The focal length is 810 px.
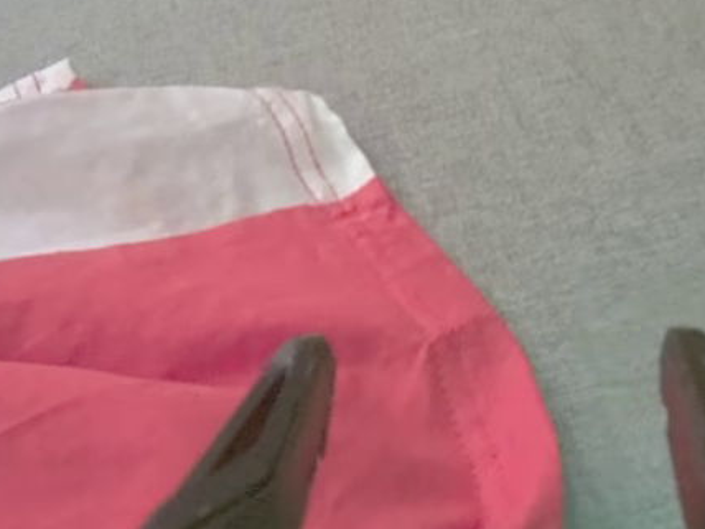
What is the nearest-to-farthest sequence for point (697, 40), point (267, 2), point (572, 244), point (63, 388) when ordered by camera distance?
1. point (63, 388)
2. point (572, 244)
3. point (697, 40)
4. point (267, 2)

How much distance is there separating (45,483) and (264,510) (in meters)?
0.077

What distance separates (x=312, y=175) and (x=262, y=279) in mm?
34

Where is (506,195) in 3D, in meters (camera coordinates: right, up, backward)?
(0.036, 0.016, -0.187)

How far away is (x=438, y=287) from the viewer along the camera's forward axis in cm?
16.9

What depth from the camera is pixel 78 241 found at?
177 millimetres

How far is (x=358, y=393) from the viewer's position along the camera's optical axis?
0.152 metres

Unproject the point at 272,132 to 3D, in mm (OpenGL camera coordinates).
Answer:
(-18, 30, -194)

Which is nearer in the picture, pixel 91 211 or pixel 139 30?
pixel 91 211

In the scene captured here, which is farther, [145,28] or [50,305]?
[145,28]

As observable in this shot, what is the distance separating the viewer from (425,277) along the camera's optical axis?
0.561 feet

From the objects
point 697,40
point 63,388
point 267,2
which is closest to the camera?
point 63,388

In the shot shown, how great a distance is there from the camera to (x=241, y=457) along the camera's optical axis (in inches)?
3.50

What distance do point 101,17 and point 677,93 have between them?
0.189 meters

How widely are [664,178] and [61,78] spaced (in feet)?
0.554

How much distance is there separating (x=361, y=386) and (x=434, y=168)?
0.218 feet

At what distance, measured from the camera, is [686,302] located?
6.24 inches

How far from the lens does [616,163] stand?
0.185 metres

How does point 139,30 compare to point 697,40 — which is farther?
point 139,30

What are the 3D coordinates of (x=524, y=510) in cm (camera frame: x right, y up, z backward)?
(2.9, -4.1, -13.3)

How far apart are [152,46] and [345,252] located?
12.0cm

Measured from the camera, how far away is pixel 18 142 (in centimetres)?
18.2

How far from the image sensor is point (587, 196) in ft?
0.595
